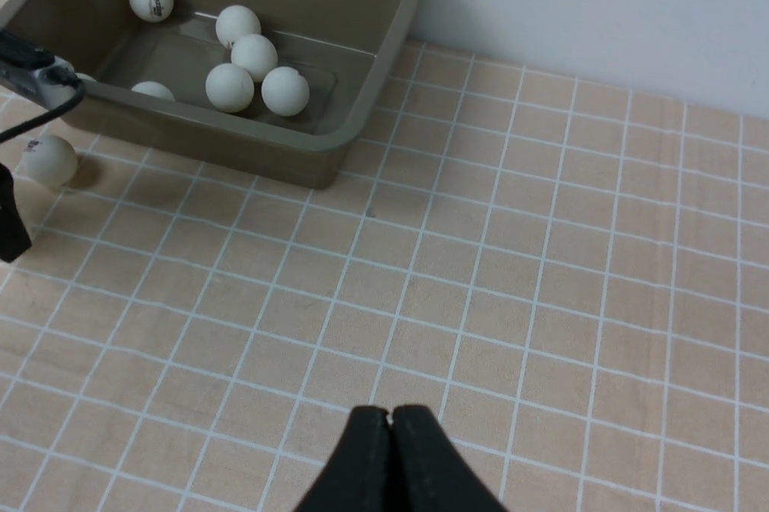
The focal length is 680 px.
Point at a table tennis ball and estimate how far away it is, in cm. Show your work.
Position in the image: (253, 50)
Opposite edges: (237, 40), (271, 69)
Span in pixels = √((271 − 237)² + (69 − 40)²) = 45 px
True span ≈ 3.8 cm
Distance = focal length × true span ÷ span in pixels = 680 × 3.8 ÷ 45 = 57.4 cm
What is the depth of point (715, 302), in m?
0.504
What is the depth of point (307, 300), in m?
0.504
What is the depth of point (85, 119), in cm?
56.1
